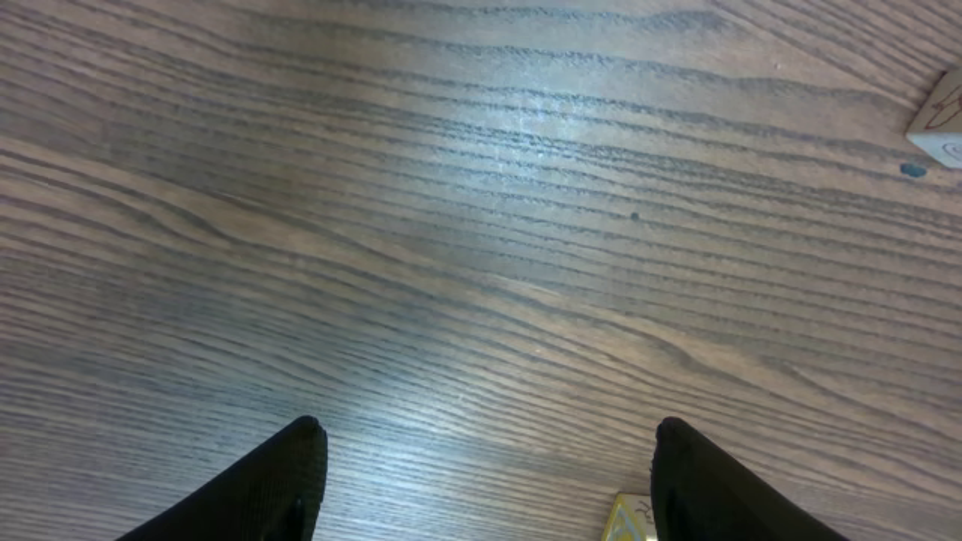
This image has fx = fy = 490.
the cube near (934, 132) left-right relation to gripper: right
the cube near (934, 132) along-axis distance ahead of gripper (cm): 13
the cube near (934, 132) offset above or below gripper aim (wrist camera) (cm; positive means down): -4
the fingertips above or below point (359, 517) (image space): above
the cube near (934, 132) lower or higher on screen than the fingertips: higher
